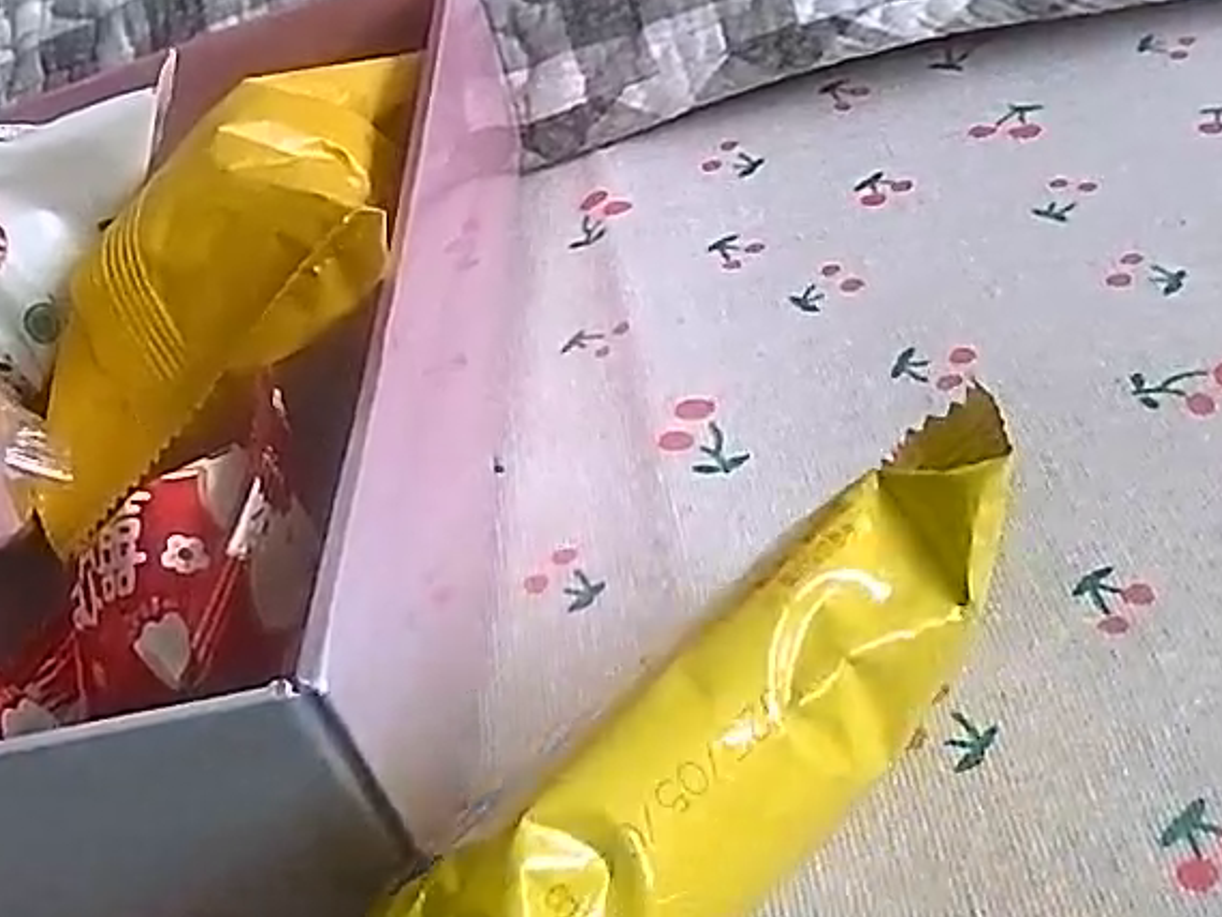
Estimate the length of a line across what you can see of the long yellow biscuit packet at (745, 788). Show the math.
Real span ≈ 2.2 cm
Endpoints: (645, 677), (809, 859)
Span in pixels = √((809 − 645)² + (859 − 677)²) = 245 px
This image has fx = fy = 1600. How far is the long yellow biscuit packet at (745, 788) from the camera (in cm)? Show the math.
Distance from the camera = focal length × real span / span in pixels = 1600 × 2.2 / 245 = 14.4 cm
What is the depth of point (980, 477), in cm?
14.1
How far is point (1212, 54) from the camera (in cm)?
28.1
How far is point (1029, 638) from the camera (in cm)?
19.3
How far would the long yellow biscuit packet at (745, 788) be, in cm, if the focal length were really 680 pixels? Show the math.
Distance from the camera = focal length × real span / span in pixels = 680 × 2.2 / 245 = 6.1 cm
